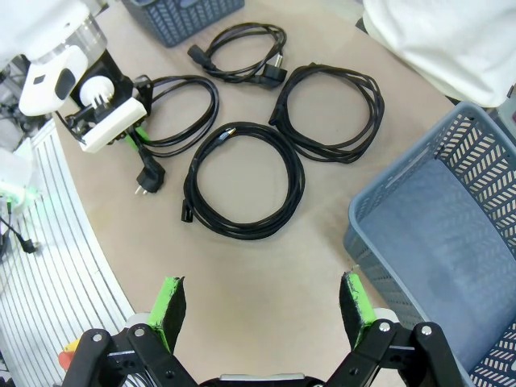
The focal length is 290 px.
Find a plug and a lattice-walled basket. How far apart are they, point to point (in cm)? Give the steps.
Plug: pixel (151, 177), depth ≈ 40.1 cm
Lattice-walled basket: pixel (430, 235), depth ≈ 34.3 cm
Difference in the image plane ≈ 39.5 cm
Depth difference = 40.1 - 34.3 = 5.8 cm
Total distance = sqrt(difference in the image plane^2 + depth difference^2) = sqrt(39.5^2 + 5.8^2) = 39.9 cm
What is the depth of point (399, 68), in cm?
43.3
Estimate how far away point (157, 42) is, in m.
0.535
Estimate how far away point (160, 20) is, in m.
0.446
